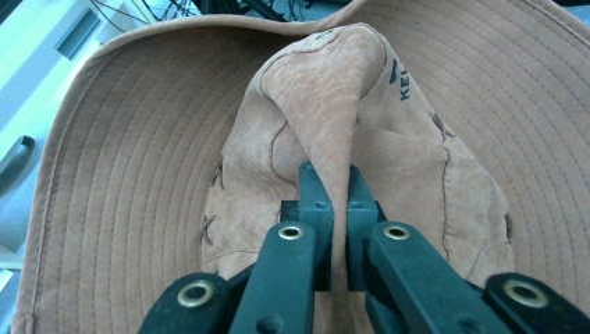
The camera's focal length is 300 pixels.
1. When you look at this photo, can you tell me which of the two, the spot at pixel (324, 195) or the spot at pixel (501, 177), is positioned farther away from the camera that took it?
Of the pair the spot at pixel (324, 195) and the spot at pixel (501, 177), the one farther out is the spot at pixel (501, 177).
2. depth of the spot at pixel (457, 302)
The photo places the spot at pixel (457, 302) at a depth of 2.1 inches.
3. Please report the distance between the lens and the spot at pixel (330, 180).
The camera sees the spot at pixel (330, 180) at a depth of 3.5 inches.
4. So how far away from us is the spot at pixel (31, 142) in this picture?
The depth of the spot at pixel (31, 142) is 57.5 inches.
